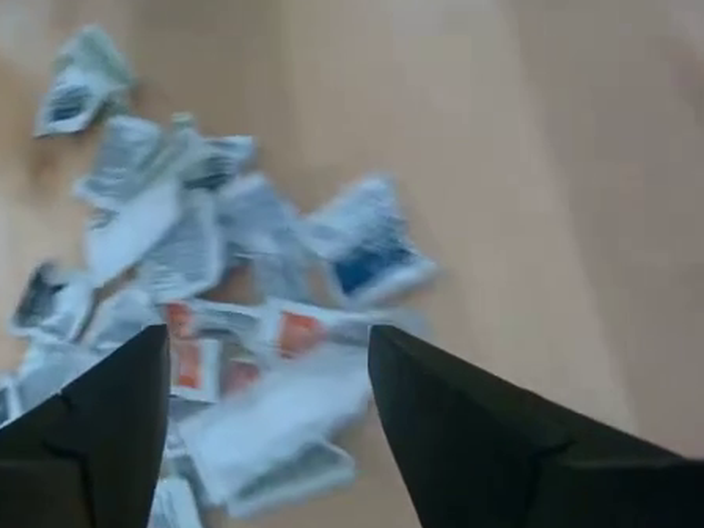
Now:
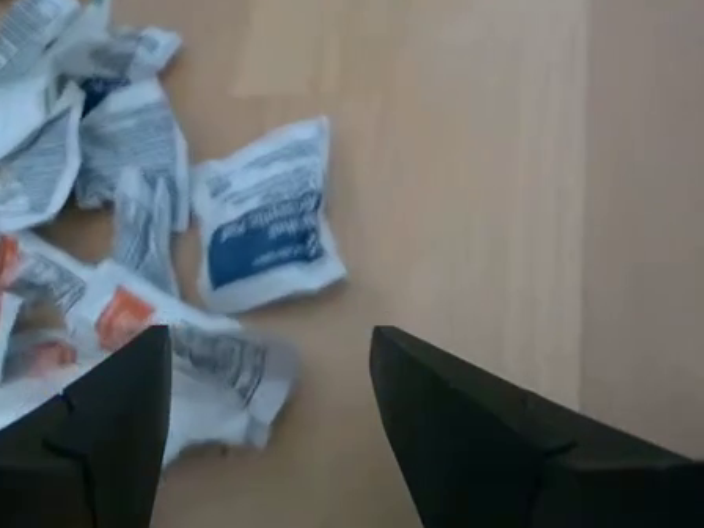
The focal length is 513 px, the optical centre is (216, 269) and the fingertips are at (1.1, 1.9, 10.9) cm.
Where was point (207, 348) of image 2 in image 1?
[362, 334]
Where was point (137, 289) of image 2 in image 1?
[297, 311]
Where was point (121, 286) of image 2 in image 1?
[285, 312]
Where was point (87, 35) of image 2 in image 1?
[199, 150]
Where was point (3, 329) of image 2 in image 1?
[210, 364]
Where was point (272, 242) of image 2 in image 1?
[377, 257]
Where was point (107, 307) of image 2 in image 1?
[278, 328]
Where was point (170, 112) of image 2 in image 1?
[273, 190]
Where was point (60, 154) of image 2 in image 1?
[199, 237]
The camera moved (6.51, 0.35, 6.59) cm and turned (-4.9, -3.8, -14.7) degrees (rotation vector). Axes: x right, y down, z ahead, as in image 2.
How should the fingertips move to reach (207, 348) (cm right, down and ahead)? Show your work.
In image 1: (362, 334)
Lens distortion: small
With the camera's turn undone = (362, 334) rotated by (4.9, 3.8, 14.7) degrees = (381, 331)
Parallax in x = 381 - 207 = 174 px
Pixels from centre = 381 - 216 = 165 px
Depth = (focal length * move right - pixels from centre * move ahead) / parallax = (513 * 6.51 - 165 * 6.59) / 174 = (3339.63 - 1087.35) / 174 = 2252.28 / 174 = 12.9 cm
Right of the camera = (x - centre x) * depth / focal length = (207 - 216) * 12.9 / 513 = -0.2 cm
Down from the camera = (y - centre y) * depth / focal length = (348 - 269) * 12.9 / 513 = 2.0 cm
Offset = (right, down, depth) - fingertips = (-0.2, 2.0, 12.9) - (1.1, 1.9, 10.9) = (-1.3, 0.1, 2.0) cm
Between the fingers? no
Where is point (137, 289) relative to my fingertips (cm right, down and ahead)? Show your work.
In image 1: (297, 311)
Lens distortion: small
With the camera's turn undone = (297, 311) rotated by (4.9, 3.8, 14.7) degrees = (324, 291)
Parallax in x = 324 - 137 = 187 px
Pixels from centre = 324 - 216 = 108 px
Depth = (focal length * move right - pixels from centre * move ahead) / parallax = (513 * 6.51 - 108 * 6.59) / 187 = (3339.63 - 711.72) / 187 = 2627.91 / 187 = 14.1 cm
Right of the camera = (x - centre x) * depth / focal length = (137 - 216) * 14.1 / 513 = -2.2 cm
Down from the camera = (y - centre y) * depth / focal length = (289 - 269) * 14.1 / 513 = 0.5 cm
Offset = (right, down, depth) - fingertips = (-2.2, 0.5, 14.1) - (1.1, 1.9, 10.9) = (-3.3, -1.4, 3.2) cm
Between the fingers? no
